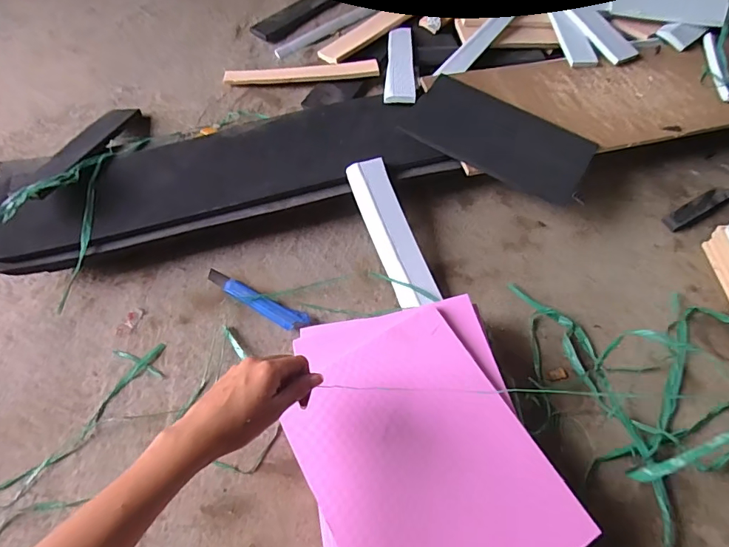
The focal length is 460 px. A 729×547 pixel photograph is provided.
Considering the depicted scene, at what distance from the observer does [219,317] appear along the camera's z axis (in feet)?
2.066

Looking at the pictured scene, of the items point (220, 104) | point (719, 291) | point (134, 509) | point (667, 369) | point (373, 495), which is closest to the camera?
point (134, 509)

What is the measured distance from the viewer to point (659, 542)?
0.508 meters

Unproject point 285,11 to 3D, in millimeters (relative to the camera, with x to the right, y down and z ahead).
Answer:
(-174, -573, 1004)

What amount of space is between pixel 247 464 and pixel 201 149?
45.6 centimetres

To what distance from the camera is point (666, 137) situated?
75.7 centimetres

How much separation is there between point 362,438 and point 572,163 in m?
0.498

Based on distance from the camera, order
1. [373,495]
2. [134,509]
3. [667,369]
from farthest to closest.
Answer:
[667,369], [373,495], [134,509]

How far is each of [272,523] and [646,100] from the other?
34.85 inches

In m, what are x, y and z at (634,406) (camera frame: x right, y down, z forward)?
(0.347, 0.170, 0.590)

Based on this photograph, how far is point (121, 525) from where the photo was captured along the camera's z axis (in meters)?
0.289

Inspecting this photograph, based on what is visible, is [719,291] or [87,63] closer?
[719,291]

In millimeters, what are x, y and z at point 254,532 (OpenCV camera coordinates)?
(-122, 287, 510)

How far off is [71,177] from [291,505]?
1.715 feet

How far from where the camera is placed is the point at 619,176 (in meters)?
0.795

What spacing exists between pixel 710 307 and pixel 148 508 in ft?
2.494

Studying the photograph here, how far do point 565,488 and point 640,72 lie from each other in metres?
0.756

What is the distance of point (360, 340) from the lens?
0.547m

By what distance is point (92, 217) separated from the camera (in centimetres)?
64.1

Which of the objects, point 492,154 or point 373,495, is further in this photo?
point 492,154

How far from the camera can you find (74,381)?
1.912 ft

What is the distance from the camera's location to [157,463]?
31.8cm

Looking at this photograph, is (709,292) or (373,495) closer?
(373,495)
